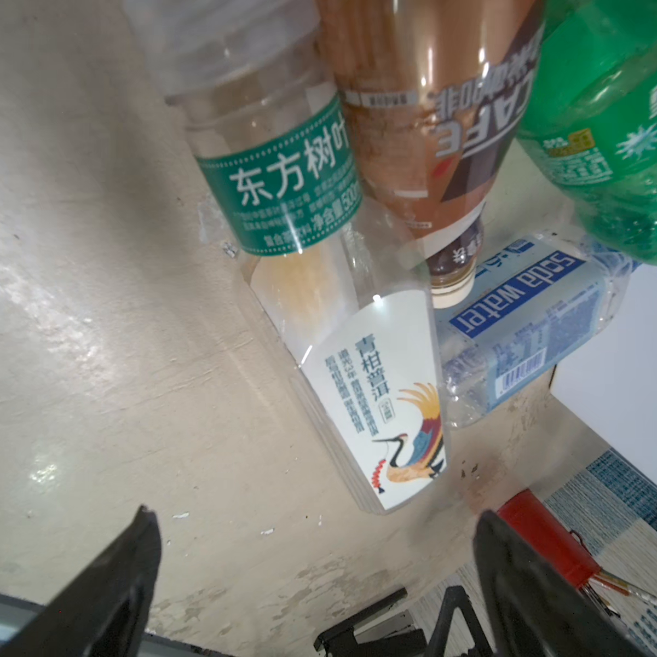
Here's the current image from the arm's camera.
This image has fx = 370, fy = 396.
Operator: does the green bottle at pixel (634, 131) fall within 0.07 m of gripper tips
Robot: no
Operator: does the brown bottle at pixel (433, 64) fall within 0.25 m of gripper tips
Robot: yes
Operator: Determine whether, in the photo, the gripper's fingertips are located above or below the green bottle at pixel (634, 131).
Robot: below
